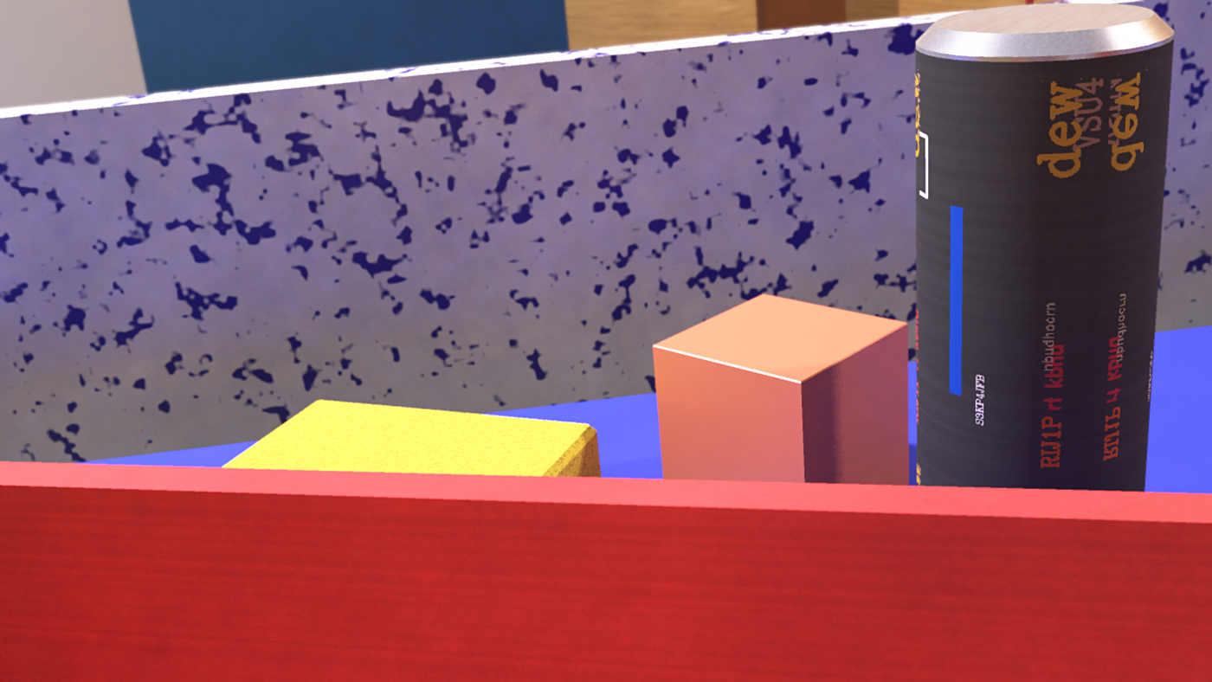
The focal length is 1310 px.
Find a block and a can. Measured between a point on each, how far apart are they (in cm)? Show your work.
Block: at (785, 396), depth ~ 32.8 cm
Can: at (1039, 244), depth ~ 27.4 cm
Gap across the image ~ 5.7 cm
Depth gap = 32.8 - 27.4 = 5.4 cm
Straight-line distance = sqrt(gap across the image**2 + depth gap**2) = sqrt(5.7**2 + 5.4**2) = 7.9 cm
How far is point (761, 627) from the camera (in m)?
0.218
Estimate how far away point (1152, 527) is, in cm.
19.6
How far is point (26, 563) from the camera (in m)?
0.250
